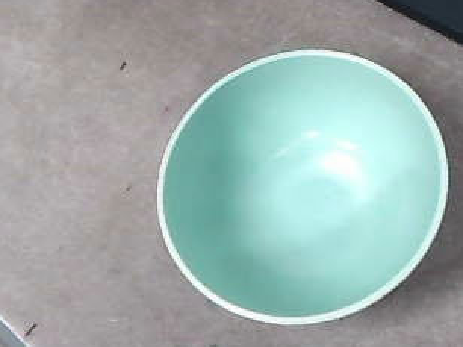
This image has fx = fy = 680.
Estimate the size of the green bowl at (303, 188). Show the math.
Actual span: about 12.2 cm
Edge pixels: (158, 187), (447, 187)
Apparent span = 447 - 158 = 289 px
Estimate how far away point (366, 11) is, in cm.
35.9
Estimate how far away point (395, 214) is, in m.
0.306
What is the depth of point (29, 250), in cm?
38.2
